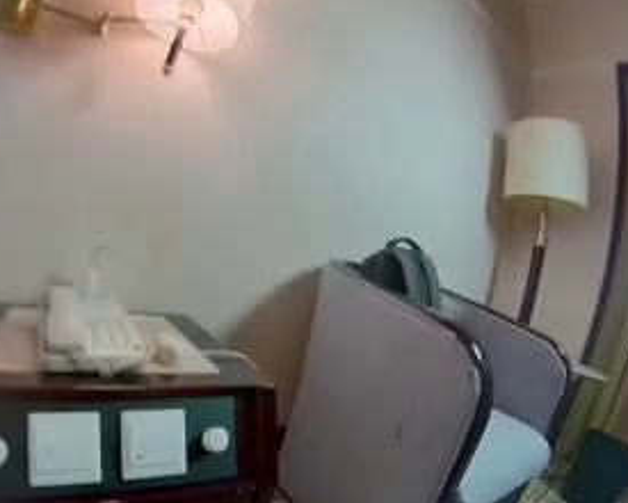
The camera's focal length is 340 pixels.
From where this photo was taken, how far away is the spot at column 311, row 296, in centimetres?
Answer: 115.3 centimetres
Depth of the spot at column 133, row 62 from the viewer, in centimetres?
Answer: 74.1 centimetres
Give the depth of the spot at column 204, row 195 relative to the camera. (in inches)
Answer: 34.8 inches
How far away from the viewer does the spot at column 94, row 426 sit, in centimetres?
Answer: 32.2 centimetres
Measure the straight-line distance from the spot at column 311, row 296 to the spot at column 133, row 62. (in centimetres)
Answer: 84.4 centimetres
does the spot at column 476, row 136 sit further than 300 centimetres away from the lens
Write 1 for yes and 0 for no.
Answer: 0
